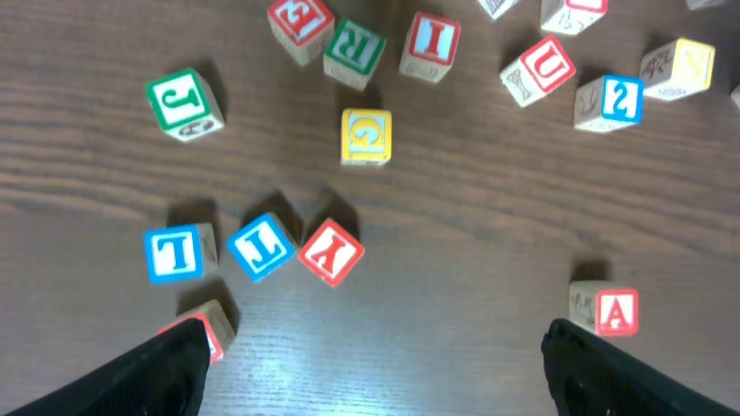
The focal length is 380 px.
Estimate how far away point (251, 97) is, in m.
0.250
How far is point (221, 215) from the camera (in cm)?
24.7
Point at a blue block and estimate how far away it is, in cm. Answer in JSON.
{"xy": [260, 246], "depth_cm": 22.0}
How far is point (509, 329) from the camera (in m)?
0.270
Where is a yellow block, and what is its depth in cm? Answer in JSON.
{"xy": [365, 123], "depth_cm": 22.8}
